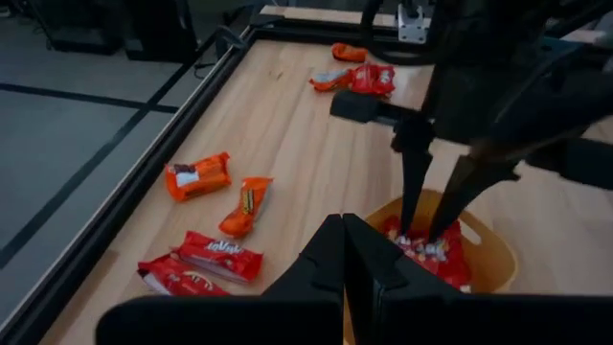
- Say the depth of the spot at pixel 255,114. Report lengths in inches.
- 18.1 inches.
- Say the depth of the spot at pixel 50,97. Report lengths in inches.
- 76.8 inches.
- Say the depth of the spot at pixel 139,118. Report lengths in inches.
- 71.1 inches.
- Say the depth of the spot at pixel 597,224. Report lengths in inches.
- 13.0 inches.
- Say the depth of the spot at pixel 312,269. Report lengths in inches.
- 2.6 inches.
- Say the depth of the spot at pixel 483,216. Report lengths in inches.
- 13.3 inches.
